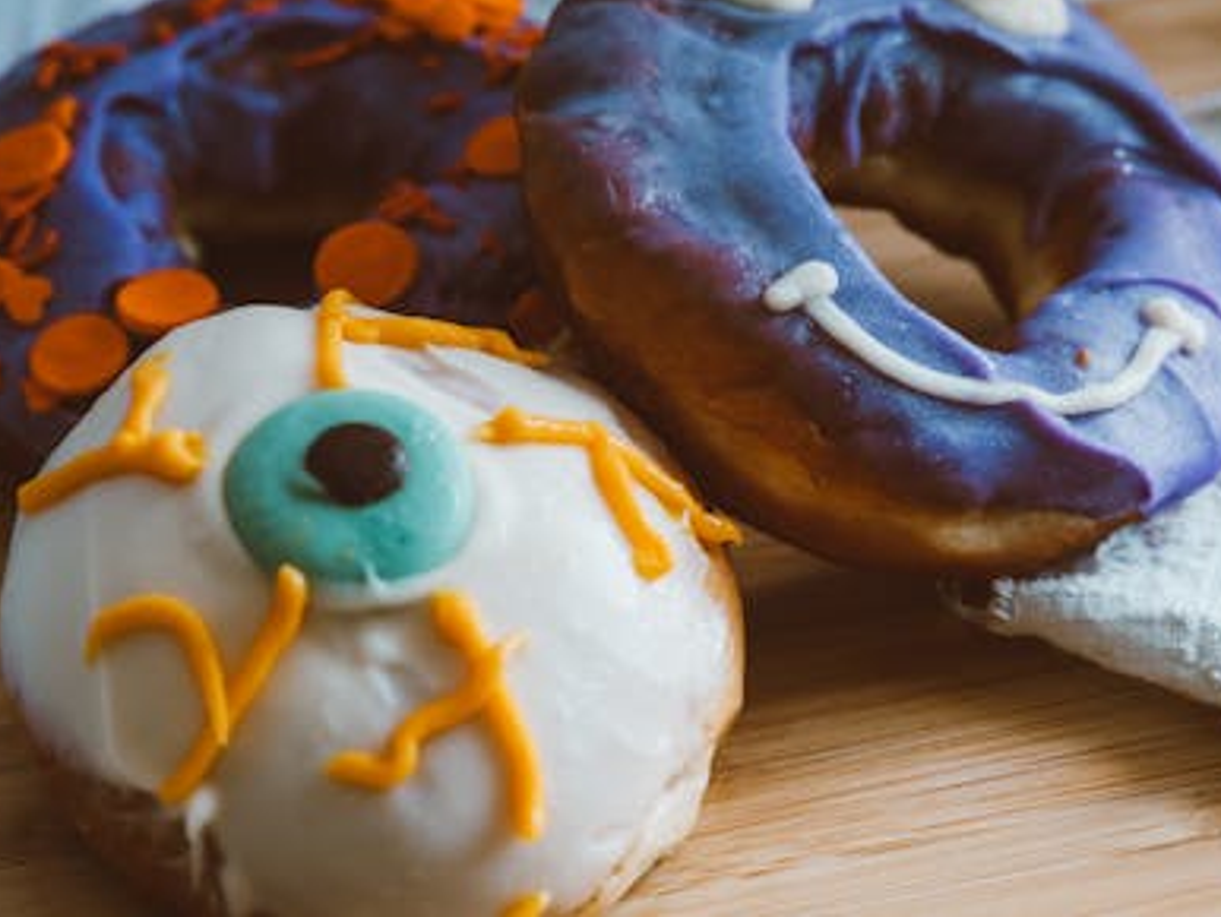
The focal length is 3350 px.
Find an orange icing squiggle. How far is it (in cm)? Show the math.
Pixel: (618, 482)
Opposite edges: (504, 409), (735, 542)
Apparent size = √((735 - 504)² + (542 - 409)²) = 267 px
Physical size ≈ 2.9 cm
Depth = focal length · physical size / apparent size = 3350 · 2.9 / 267 = 36.4 cm
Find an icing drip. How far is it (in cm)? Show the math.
Pixel: (988, 390)
Opposite edges: (767, 305), (1197, 349)
Apparent size = √((1197 - 767)² + (349 - 305)²) = 432 px
Physical size ≈ 5.0 cm
Depth = focal length · physical size / apparent size = 3350 · 5.0 / 432 = 38.8 cm
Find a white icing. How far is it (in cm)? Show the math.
Pixel: (387, 662)
Opposite edges: (14, 554), (703, 732)
Apparent size = √((703 - 14)² + (732 - 554)²) = 712 px
Physical size ≈ 7.4 cm
Depth = focal length · physical size / apparent size = 3350 · 7.4 / 712 = 34.8 cm
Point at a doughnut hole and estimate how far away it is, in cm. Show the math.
Pixel: (953, 241)
Opposite edges: (814, 162), (1051, 292)
Apparent size = √((1051 - 814)² + (292 - 162)²) = 270 px
Physical size ≈ 3.6 cm
Depth = focal length · physical size / apparent size = 3350 · 3.6 / 270 = 44.7 cm
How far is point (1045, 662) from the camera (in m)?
0.40
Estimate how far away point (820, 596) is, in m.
0.41
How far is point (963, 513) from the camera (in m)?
0.38
